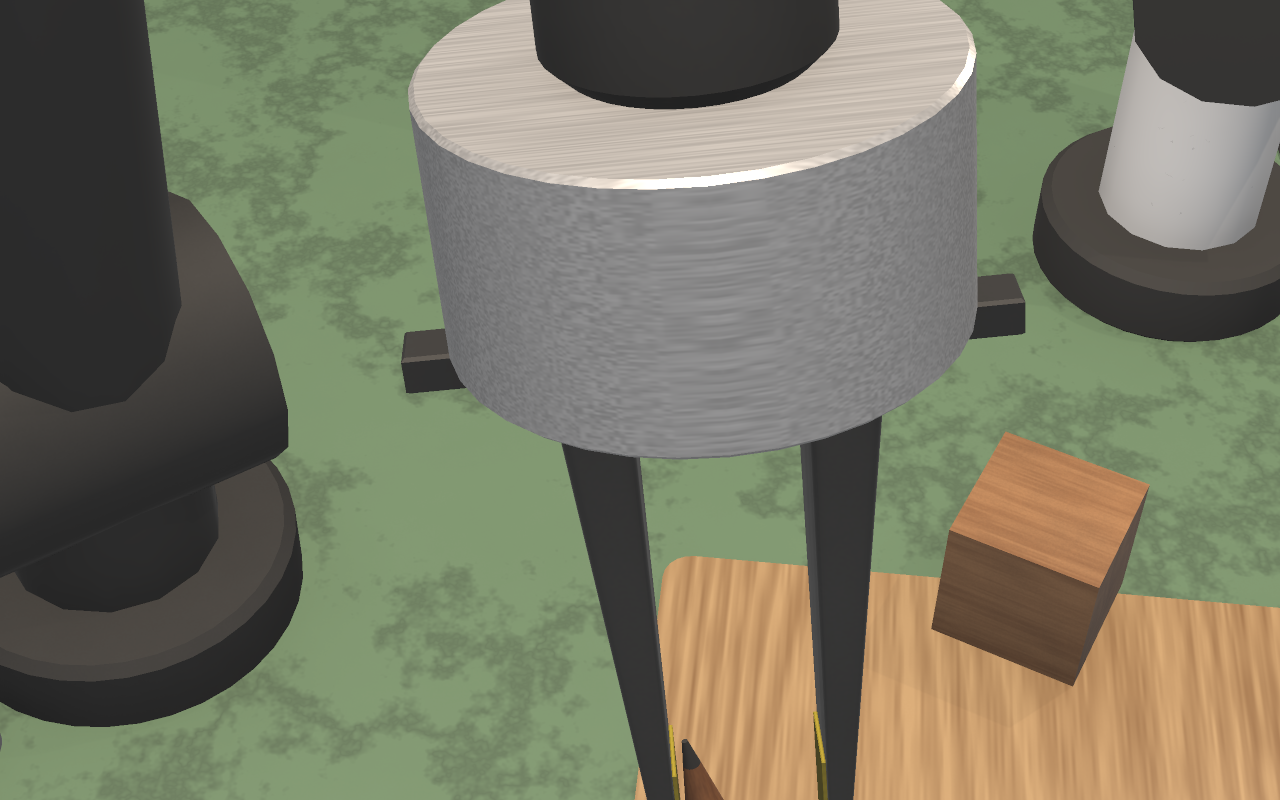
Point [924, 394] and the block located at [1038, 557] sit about 156 mm from each other.
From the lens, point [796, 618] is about 789 mm away.
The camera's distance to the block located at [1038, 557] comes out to 737 mm.
